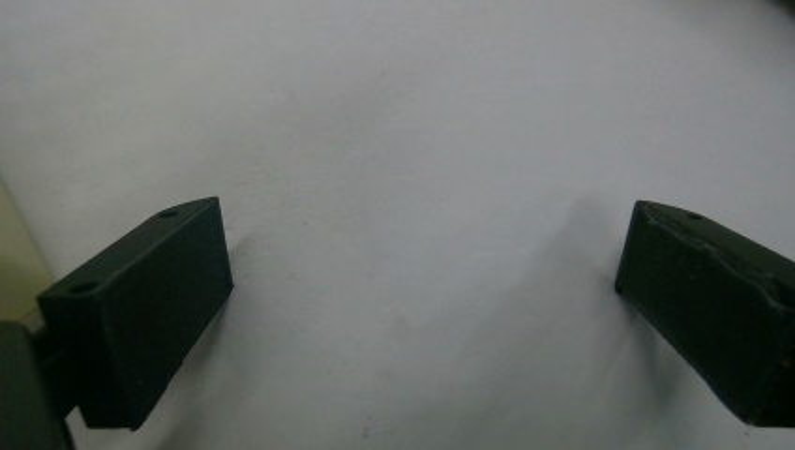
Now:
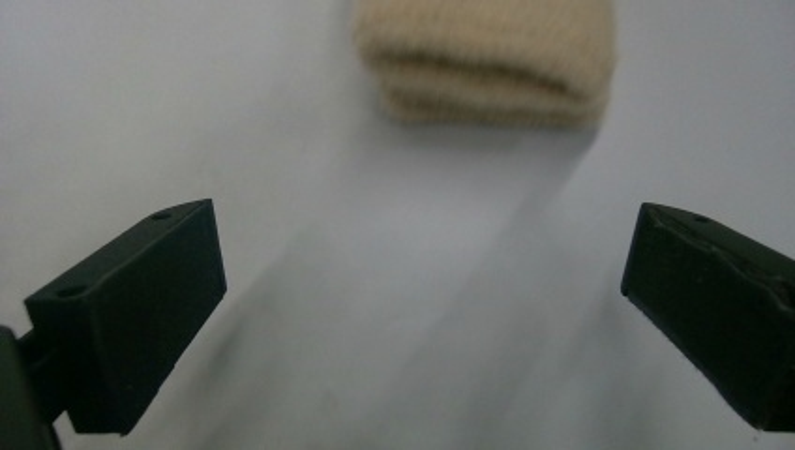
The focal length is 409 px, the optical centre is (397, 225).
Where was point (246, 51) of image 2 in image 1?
out of view
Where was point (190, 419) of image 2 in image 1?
[253, 329]
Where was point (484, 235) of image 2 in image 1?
[577, 172]
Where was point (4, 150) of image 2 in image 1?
[83, 54]
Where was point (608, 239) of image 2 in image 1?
[718, 188]
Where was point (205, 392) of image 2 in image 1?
[270, 304]
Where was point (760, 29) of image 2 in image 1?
out of view
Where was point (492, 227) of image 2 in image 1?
[586, 165]
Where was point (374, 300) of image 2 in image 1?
[455, 228]
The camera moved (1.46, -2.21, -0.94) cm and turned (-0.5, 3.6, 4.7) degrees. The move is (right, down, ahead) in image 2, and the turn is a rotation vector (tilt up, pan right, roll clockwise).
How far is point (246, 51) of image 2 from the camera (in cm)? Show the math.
In image 1: out of view, so can't triangulate
Estimated depth: about 14.8 cm
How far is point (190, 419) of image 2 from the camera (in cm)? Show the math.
In image 1: (253, 329)
Lens distortion: small
With the camera's turn undone = (253, 329) rotated by (0.5, -3.6, -4.7) degrees = (233, 340)
Shift in y = 340 - 419 = -79 px
Pixels from centre = 340 - 225 = 115 px
Depth = (focal length * move down - pixels from centre * move ahead) / shift = (409 * (-2.21) - 115 * (-0.94)) / (-79) = (-903.89 - (-108.1)) / (-79) = -795.79 / (-79) = 10.1 cm
